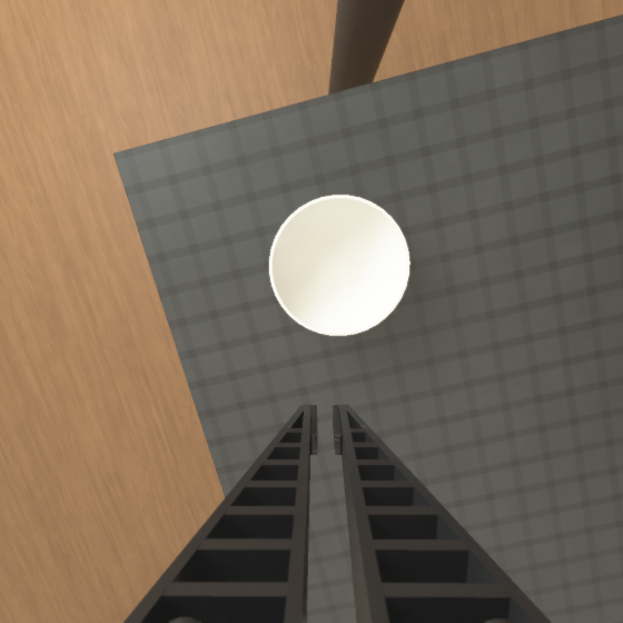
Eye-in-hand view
how far away is the surface at x=541, y=56 from the bowl near x=339, y=265
Roughly is fine.
31 centimetres
Answer this for the image: the surface at x=541, y=56 closer to the camera than the surface at x=57, y=18?
yes
please estimate depth for the bowl near x=339, y=265
Roughly is fine.
47 centimetres
How far from the camera would you say the surface at x=334, y=9 is? Roughly is fine.
113 centimetres
What's the camera depth reading for the surface at x=264, y=132? Roughly is fine.
45 centimetres
